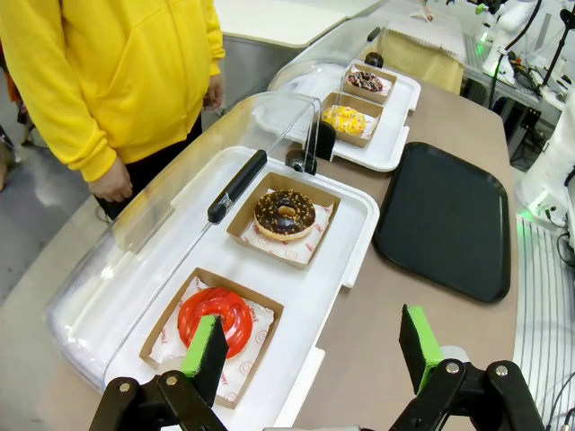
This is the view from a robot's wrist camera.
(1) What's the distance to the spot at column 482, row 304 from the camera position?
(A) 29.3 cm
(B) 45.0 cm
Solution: B
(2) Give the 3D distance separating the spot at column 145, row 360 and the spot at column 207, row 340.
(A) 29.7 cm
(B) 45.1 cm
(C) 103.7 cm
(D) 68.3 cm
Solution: A
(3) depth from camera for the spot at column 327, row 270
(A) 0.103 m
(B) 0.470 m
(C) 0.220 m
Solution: B
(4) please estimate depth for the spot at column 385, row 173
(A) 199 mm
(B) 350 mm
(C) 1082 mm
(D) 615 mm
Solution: D
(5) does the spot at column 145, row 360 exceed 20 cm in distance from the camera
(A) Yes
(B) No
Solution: A
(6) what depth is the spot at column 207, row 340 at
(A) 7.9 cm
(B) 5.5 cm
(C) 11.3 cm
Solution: C
